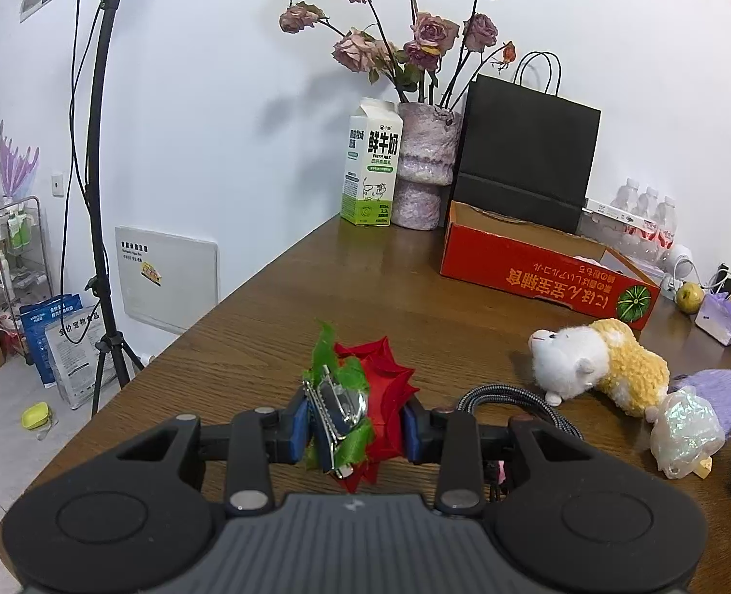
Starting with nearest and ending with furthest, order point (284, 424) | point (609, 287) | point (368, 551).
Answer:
1. point (368, 551)
2. point (284, 424)
3. point (609, 287)

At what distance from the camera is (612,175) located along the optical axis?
2.105ft

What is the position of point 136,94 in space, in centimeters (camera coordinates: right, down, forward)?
(-66.4, -60.1, 77.4)

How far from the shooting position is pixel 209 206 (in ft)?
2.857

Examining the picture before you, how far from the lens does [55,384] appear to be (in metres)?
0.983

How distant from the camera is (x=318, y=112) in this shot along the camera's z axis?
2.399 ft

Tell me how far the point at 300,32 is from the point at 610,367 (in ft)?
2.810

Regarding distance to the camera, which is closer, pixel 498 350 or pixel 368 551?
pixel 368 551

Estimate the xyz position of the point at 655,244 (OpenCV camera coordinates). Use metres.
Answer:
(0.666, -0.125, 0.623)

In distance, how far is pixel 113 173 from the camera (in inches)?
34.96

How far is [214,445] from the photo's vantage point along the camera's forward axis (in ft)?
0.296

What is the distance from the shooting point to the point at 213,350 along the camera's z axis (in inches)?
10.00

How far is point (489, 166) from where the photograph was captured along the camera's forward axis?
60.7 cm

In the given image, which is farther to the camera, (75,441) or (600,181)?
(600,181)

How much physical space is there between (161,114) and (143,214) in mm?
307

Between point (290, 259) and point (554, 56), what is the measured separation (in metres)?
0.703

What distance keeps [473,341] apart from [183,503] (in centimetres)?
30.4

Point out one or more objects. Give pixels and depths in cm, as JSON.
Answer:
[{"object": "red rose hair clip", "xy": [358, 409], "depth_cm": 11.6}]
